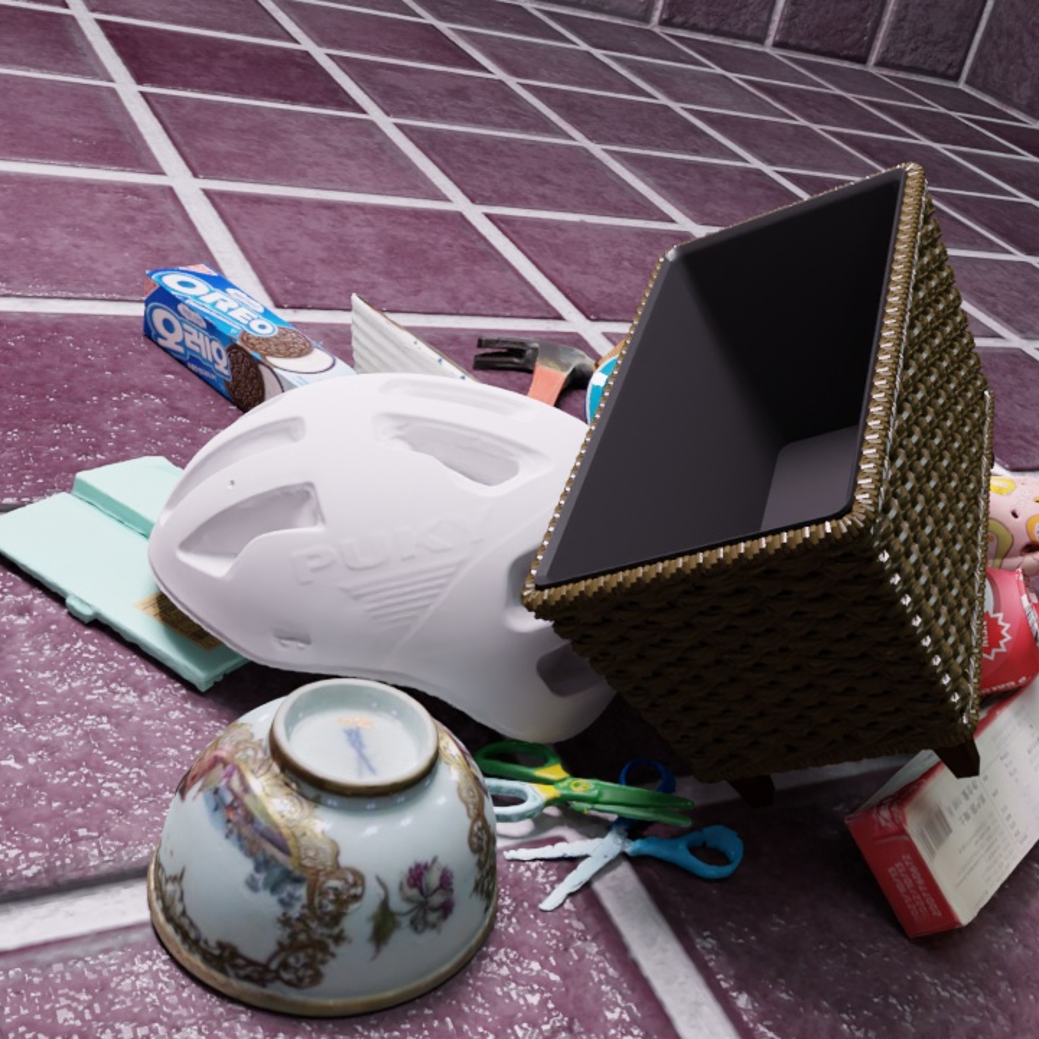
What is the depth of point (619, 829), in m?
0.693
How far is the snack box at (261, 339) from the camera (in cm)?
99.0
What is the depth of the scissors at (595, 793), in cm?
69.4
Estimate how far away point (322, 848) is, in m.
0.555
